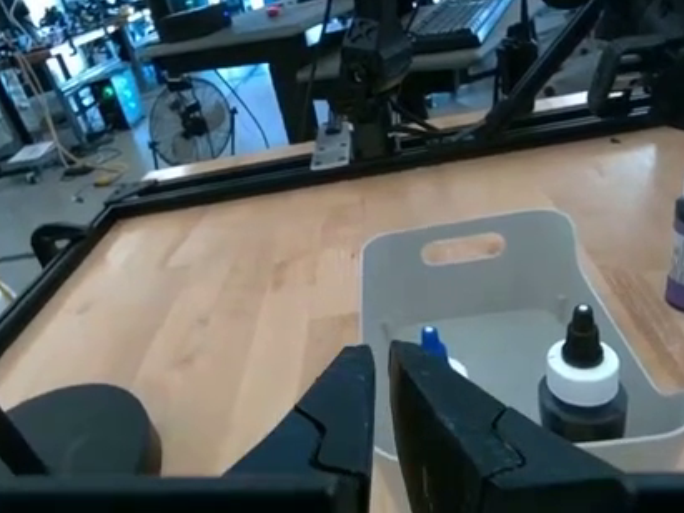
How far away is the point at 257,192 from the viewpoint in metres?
0.717

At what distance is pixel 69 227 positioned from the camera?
0.678 meters

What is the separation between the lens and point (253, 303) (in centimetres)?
49.5

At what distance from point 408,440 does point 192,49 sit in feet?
3.923

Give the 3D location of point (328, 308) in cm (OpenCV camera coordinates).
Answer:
(-1.2, 4.5, 46.3)

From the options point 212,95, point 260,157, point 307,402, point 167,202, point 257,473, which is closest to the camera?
point 257,473

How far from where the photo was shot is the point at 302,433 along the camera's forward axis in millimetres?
67

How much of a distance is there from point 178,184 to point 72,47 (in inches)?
155.36

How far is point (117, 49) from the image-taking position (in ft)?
14.483

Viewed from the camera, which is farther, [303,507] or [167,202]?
[167,202]

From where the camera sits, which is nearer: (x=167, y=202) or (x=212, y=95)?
(x=167, y=202)

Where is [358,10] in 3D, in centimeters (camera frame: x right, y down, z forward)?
(1.8, -27.4, 60.5)

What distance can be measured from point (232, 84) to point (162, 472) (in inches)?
139.18

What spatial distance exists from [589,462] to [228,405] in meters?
0.351

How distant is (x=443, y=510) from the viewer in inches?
2.90

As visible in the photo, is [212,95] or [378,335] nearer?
[378,335]

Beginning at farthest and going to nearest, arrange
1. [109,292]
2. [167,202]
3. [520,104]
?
[167,202] → [520,104] → [109,292]

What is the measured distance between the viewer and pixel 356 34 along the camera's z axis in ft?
2.014

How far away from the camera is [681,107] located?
14.64 inches

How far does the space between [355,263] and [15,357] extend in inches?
13.11

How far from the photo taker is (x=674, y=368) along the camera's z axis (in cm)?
33.5

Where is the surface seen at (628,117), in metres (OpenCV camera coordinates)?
(0.341, -0.166, 0.653)

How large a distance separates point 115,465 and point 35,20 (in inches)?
176.88
